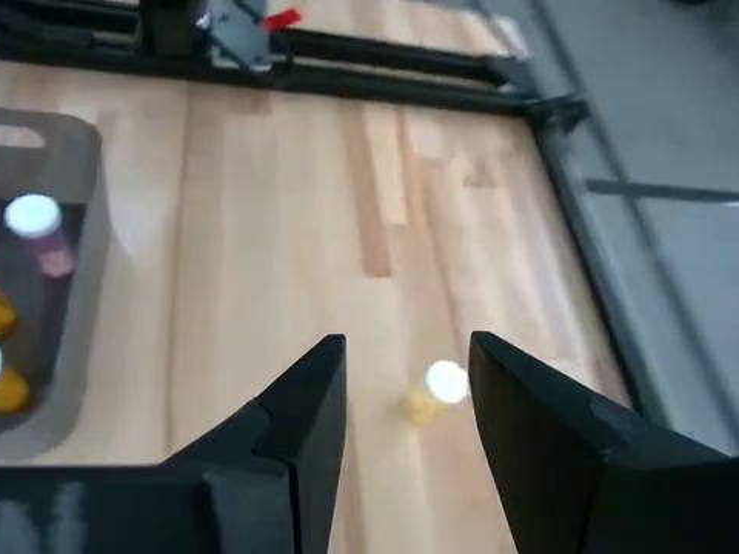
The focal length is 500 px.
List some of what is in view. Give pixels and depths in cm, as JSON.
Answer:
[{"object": "tabletop", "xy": [284, 200], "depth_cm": 41.9}, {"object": "medicine bottle", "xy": [438, 390], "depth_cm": 30.1}]

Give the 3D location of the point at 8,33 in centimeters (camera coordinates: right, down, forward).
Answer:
(-29.5, -20.0, 40.6)

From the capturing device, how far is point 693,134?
218.8cm

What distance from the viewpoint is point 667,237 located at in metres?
1.81

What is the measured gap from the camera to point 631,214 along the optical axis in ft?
6.01

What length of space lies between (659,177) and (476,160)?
1.84 meters

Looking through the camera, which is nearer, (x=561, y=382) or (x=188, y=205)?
(x=561, y=382)

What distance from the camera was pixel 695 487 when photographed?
45 millimetres

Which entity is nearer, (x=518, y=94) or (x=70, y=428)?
(x=70, y=428)

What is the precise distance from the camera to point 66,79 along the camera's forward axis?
429mm

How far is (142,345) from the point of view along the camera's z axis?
0.33 m

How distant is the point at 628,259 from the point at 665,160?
0.63 metres

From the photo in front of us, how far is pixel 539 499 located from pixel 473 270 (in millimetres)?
364

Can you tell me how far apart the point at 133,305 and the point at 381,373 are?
0.18m

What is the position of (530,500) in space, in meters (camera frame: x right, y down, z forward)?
(0.025, 0.035, 0.078)

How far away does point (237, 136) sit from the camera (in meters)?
0.44

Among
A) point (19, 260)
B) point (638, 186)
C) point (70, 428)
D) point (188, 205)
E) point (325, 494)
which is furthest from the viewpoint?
point (638, 186)

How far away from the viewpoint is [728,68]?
2.59 metres
